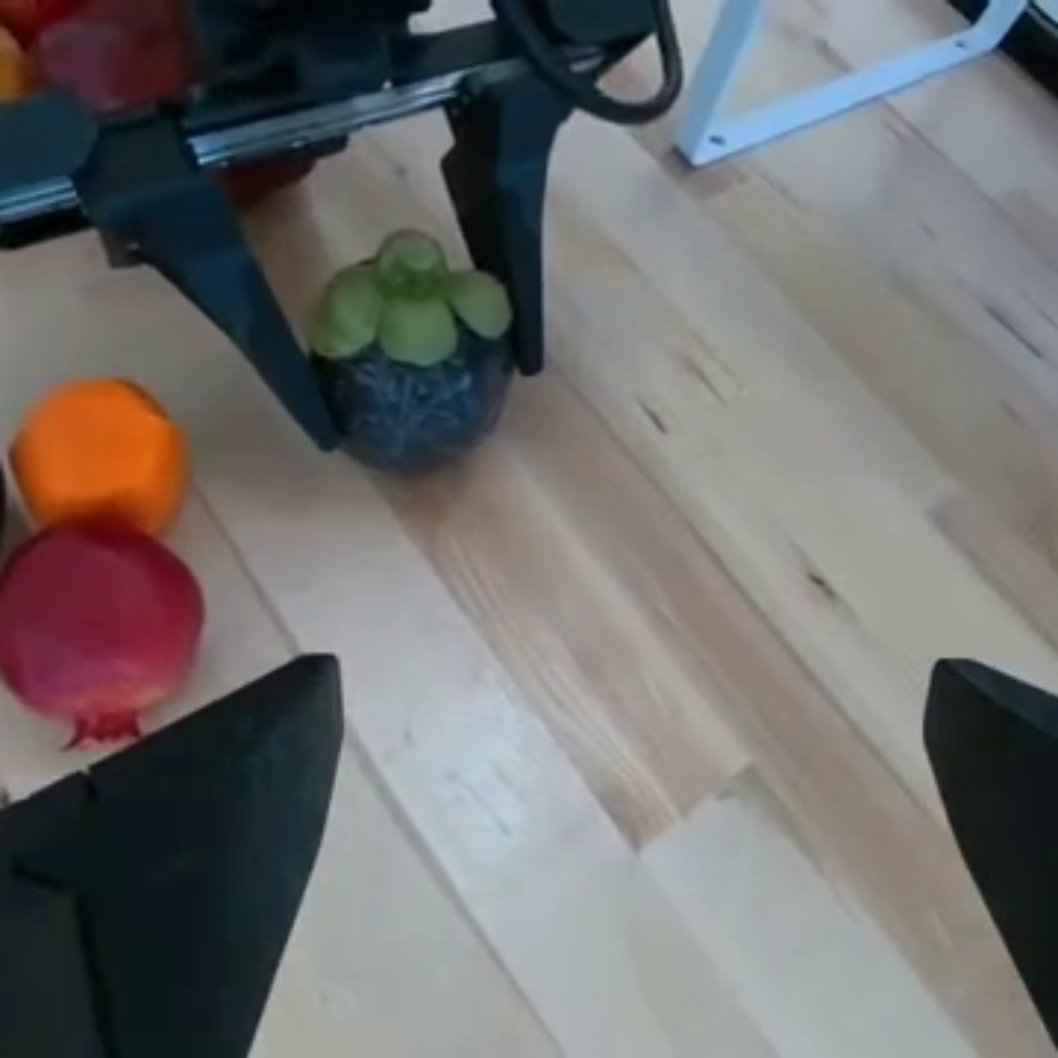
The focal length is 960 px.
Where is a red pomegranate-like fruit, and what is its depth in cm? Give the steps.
Location: (98, 612)
Opposite edges: (22, 697), (170, 549)
Size in the image = sqrt((170 - 22)**2 + (697 - 549)**2) = 209 px
Real size ~ 4.5 cm
Depth = focal length * real size / size in the image = 960 * 4.5 / 209 = 20.7 cm
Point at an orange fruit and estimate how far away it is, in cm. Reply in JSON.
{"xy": [98, 451], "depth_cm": 23.6}
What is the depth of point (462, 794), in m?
0.247
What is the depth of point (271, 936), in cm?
8.8
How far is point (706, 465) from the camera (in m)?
0.312
